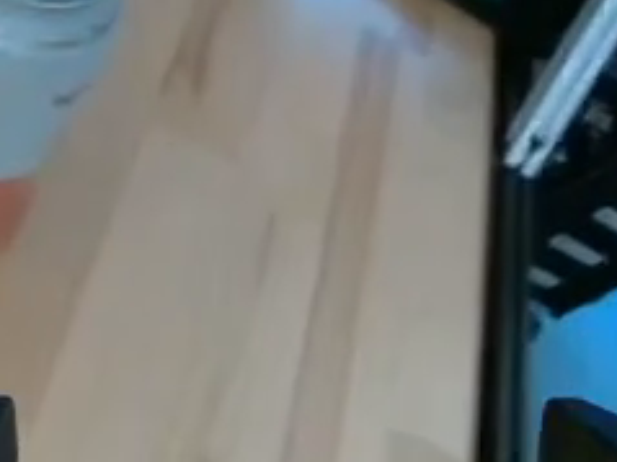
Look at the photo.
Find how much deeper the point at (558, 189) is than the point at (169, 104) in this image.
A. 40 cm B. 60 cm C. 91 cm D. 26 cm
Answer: D
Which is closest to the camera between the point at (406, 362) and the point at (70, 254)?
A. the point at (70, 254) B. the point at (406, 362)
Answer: A
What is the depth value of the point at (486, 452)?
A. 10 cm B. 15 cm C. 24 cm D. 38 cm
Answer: D
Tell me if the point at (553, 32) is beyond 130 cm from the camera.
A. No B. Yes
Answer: A
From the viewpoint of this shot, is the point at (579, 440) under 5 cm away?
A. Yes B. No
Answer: B
